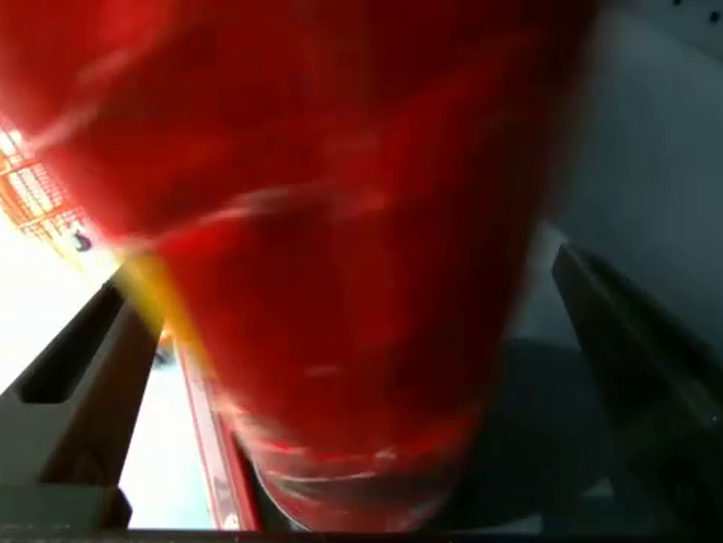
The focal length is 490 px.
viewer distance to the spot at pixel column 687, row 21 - 28.9 cm
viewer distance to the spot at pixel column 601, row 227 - 24.1 cm
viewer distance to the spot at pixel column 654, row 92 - 30.1 cm
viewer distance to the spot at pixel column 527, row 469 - 18.2 cm
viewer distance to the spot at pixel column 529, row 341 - 21.2 cm
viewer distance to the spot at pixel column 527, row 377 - 20.3 cm
